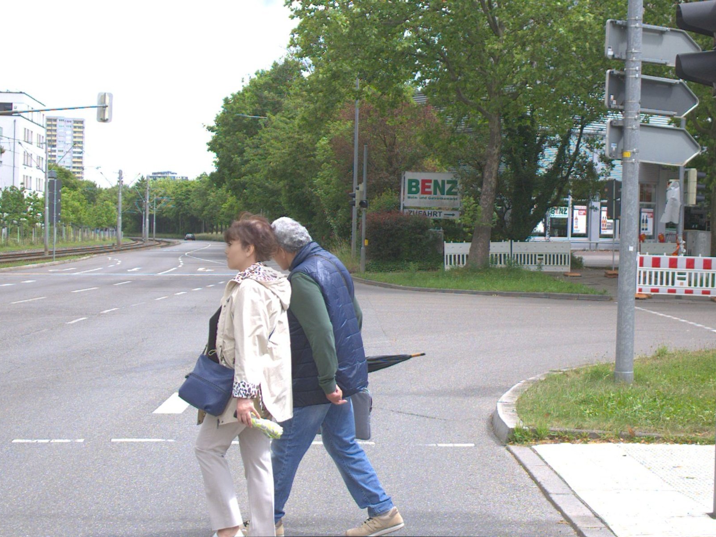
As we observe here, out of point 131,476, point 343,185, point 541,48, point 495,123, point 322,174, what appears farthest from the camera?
point 322,174

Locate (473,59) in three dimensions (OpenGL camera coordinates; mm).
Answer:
(3400, 6110, -45144)

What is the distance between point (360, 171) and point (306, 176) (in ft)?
49.4

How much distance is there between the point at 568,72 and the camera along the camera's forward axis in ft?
137

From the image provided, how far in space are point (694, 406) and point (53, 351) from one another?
29.0 feet

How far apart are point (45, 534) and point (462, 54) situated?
38.9 meters

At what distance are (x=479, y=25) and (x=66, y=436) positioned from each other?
32930 mm

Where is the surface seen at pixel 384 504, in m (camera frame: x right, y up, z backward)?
(0.13, -1.16, -7.61)

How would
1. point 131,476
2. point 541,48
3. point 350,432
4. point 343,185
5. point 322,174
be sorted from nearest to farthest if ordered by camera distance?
point 350,432 → point 131,476 → point 541,48 → point 343,185 → point 322,174

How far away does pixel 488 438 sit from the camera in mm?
11719

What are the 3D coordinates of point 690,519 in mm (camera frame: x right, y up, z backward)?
(1773, -1328, -8190)

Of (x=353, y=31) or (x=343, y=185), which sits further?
(x=343, y=185)

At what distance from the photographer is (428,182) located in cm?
5525

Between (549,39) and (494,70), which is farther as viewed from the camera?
(494,70)

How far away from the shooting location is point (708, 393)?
552 inches

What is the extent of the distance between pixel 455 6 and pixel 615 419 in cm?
3715

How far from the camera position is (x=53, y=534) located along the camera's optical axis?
7.78 m

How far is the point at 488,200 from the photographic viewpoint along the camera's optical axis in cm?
4571

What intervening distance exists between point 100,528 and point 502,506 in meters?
2.32

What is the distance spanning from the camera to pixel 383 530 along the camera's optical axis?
7.54 meters

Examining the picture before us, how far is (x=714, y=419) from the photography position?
1207 cm

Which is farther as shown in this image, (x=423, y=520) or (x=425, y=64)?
(x=425, y=64)

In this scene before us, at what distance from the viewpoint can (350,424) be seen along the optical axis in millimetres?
7586
